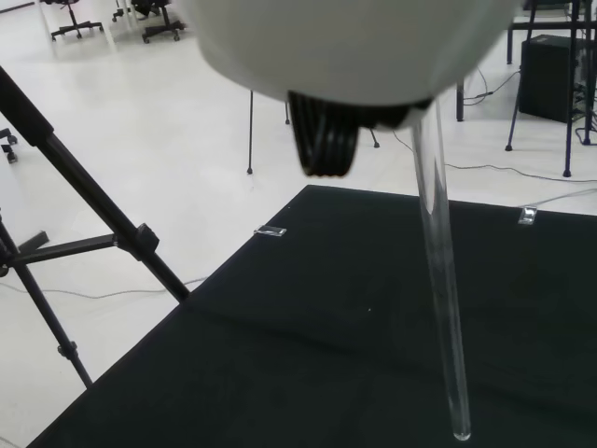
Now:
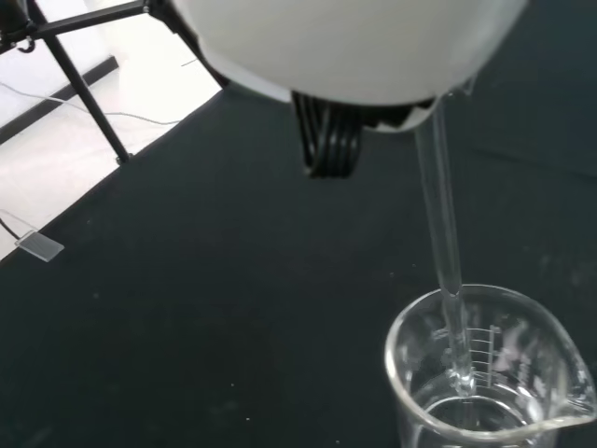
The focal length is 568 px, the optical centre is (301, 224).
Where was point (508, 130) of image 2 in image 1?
[417, 342]
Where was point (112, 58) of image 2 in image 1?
[42, 233]
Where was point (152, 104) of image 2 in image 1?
[84, 278]
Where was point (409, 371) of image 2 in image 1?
out of view
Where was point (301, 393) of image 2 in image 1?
out of view
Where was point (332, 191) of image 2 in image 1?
[283, 403]
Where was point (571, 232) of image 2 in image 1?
[471, 435]
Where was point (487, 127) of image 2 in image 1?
[401, 340]
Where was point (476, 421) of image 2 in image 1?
out of view
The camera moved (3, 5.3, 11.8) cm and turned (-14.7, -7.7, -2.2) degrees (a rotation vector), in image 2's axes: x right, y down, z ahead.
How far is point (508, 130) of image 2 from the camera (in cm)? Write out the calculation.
In image 1: (417, 342)
Lens distortion: small
With the camera's turn undone = (417, 342) rotated by (14.7, 7.7, 2.2) degrees = (494, 202)
Shift in y = 202 - 130 = 72 px
Pixels from centre = 202 - 224 = -22 px
Depth = (focal length × move down - pixels from centre × move ahead) / shift = (568 × 5.3 - (-22) × 11.8) / 72 = (3010.4 - (-259.6)) / 72 = 3270 / 72 = 45.4 cm
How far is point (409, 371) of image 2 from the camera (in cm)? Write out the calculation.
In image 1: out of view, so can't triangulate
Depth ≈ 24.5 cm
